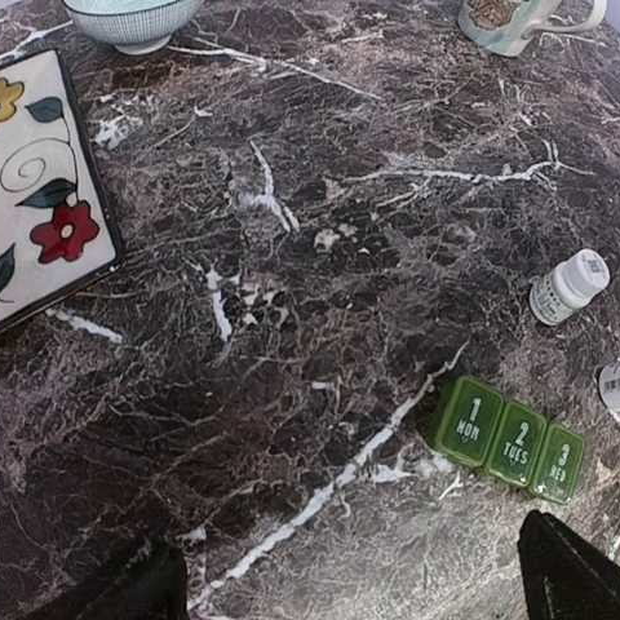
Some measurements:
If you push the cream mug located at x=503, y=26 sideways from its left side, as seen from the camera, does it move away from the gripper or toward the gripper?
away from the gripper
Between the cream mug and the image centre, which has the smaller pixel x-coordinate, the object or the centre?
the centre
